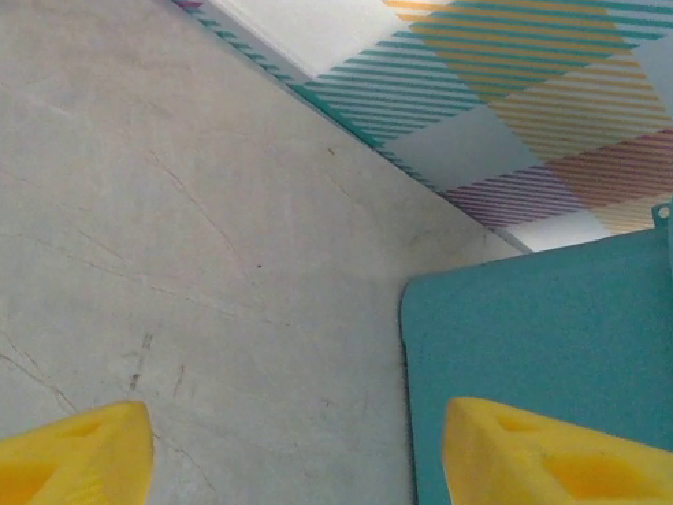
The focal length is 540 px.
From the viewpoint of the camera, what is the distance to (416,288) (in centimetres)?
37.7

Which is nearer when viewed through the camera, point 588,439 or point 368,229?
point 588,439

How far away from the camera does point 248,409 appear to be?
0.917ft

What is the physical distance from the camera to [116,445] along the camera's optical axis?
0.076 metres

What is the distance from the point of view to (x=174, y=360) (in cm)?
25.2

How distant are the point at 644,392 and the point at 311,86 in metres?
0.259

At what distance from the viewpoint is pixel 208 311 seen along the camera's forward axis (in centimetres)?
27.0

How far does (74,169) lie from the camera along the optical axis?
0.748ft

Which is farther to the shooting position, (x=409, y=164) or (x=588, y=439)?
(x=409, y=164)

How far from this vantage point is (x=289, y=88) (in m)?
0.350

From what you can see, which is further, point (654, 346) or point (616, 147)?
point (616, 147)

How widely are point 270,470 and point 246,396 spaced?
0.135ft

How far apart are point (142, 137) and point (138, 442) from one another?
0.201 metres

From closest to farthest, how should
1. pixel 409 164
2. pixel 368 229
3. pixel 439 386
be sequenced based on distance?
pixel 439 386, pixel 368 229, pixel 409 164

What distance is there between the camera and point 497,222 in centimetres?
51.8

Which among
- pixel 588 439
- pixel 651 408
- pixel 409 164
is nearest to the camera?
pixel 588 439

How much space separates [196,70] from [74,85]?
7.2 centimetres

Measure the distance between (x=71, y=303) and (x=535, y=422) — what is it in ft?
0.646

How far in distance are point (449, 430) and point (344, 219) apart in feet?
0.887

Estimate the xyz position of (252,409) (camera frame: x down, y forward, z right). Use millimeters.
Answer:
(82, 282, -44)

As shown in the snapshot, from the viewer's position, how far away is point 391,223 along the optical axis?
39.8cm

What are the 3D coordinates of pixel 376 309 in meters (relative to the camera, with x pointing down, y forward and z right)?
(0.038, 0.369, 0.027)

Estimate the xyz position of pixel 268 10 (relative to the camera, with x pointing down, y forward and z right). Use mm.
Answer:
(-141, 303, -39)
